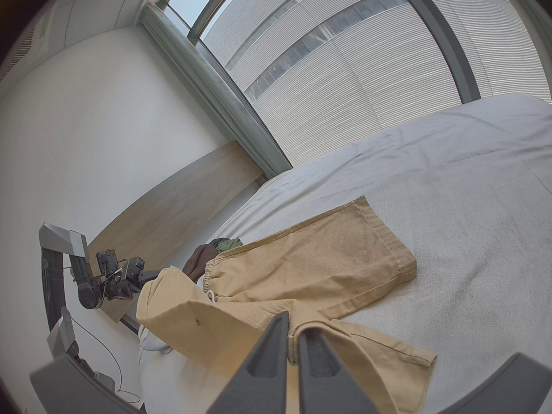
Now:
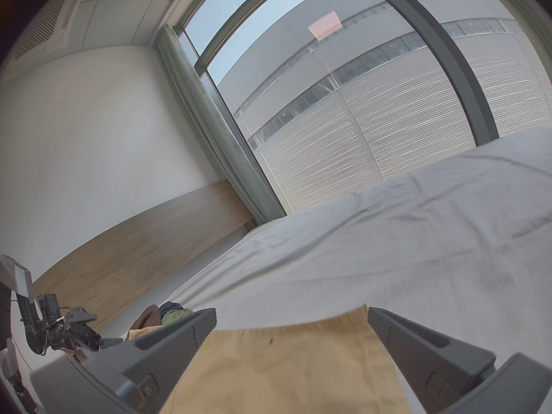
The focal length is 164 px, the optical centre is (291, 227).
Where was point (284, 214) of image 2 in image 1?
[291, 167]
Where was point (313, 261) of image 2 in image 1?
[327, 187]
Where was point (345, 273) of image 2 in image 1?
[348, 188]
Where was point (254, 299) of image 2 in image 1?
[290, 215]
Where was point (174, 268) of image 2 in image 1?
[203, 221]
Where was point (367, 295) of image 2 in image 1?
[361, 194]
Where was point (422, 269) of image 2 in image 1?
[392, 179]
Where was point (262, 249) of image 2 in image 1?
[282, 191]
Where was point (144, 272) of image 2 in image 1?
[178, 228]
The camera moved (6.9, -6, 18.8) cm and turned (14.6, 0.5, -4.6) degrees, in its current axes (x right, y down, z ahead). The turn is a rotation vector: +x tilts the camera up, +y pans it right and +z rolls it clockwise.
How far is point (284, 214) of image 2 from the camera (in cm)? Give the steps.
In image 1: (291, 167)
Lens distortion: small
Without the rotation = (291, 167) rotated by (-14.6, -0.5, 4.6) degrees = (293, 211)
Parallax in x = 293 - 284 = 9 px, too small to triangulate
Estimated depth ≈ 123.6 cm
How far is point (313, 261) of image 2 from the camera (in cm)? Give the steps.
In image 1: (327, 187)
Lens distortion: small
Without the rotation = (327, 187) rotated by (-14.6, -0.5, 4.6) degrees = (326, 232)
Parallax in y = 232 - 261 = -29 px
Pixels from centre = 232 - 227 = 5 px
Depth = (focal length × move down - pixels from centre × move ahead) / parallax = (164 × (-6) - 5 × 18.8) / (-29) = (-984 - 94) / (-29) = -1078 / (-29) = 37.2 cm
